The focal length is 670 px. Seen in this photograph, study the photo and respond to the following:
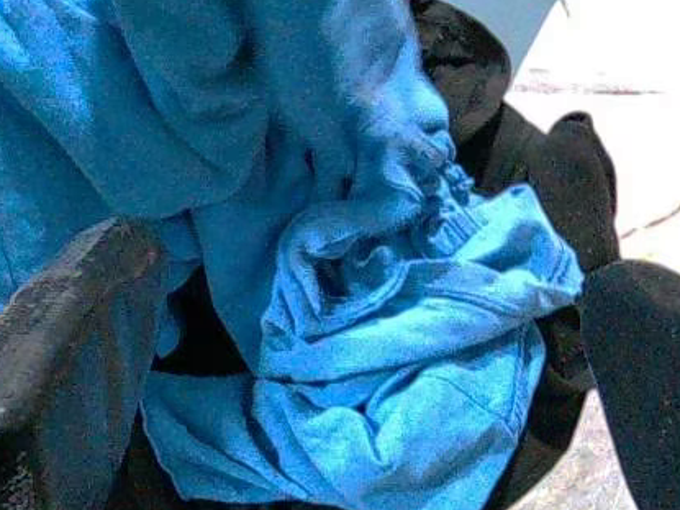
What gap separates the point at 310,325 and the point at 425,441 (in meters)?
0.06

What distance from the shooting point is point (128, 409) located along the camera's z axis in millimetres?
87

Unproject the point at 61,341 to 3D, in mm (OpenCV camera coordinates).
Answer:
(-28, 9, 66)

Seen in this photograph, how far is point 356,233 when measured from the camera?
0.24 m

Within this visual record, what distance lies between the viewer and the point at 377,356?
0.23 m

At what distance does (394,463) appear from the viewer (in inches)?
8.57

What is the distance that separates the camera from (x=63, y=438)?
65 millimetres

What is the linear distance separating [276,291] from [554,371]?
0.11 meters

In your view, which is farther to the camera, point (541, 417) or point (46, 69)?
point (541, 417)

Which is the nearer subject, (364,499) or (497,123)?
(364,499)

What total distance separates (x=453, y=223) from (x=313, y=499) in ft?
0.37

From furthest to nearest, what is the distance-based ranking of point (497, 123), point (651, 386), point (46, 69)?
point (497, 123), point (46, 69), point (651, 386)

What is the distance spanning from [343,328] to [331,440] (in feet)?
0.13

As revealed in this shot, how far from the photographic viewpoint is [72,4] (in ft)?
0.57

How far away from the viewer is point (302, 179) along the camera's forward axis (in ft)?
0.76

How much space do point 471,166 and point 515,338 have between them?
102 mm

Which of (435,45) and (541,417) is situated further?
(435,45)

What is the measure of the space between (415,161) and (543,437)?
0.392 ft

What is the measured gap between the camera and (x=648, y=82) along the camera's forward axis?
1.18 m

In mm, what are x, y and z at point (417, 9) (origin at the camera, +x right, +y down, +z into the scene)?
(42, -134, 363)

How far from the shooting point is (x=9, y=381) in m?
0.06

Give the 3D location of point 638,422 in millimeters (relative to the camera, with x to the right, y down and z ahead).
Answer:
(40, 23, 91)

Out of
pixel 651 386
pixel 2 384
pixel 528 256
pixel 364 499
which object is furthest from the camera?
pixel 528 256
